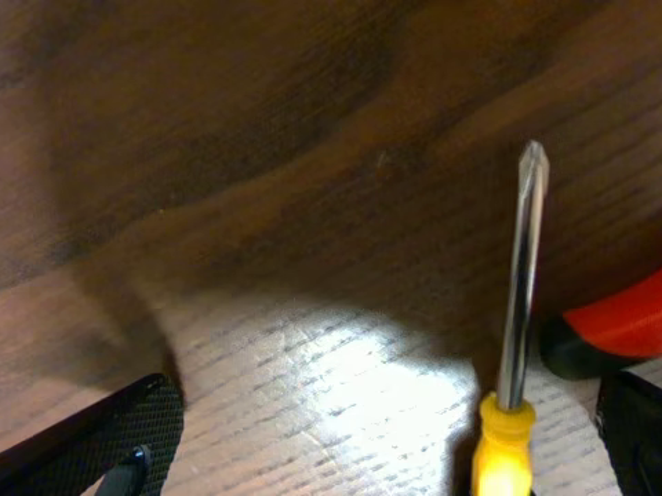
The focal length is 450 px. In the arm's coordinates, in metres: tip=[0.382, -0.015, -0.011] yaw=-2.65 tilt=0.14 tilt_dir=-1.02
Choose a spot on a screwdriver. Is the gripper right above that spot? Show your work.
Screwdriver: at (501, 460)
Spot straight below the gripper: (381, 402)
Error right in the image ≈ 0.024 m
Error up in the image ≈ -0.007 m
Image right, in the arm's axes = (cos(yaw), sin(yaw)) = (cos(-2.65), sin(-2.65)) = (-0.882, -0.472)
Image up, in the arm's axes = (-sin(yaw), cos(yaw)) = (0.472, -0.882)
Move = error right · image right + error up · image up = 0.024 · (-0.882, -0.472) + (-0.007) · (0.472, -0.882) = (-0.024, -0.005) m
New position = tip + move = (0.382, -0.015) + (-0.024, -0.005) = (0.358, -0.020) m
Length of the move = √((-0.024)² + (-0.005)²) = 0.025 m
Lined up (within 0.02 m)? 0.025 ≥ 0.02, so no
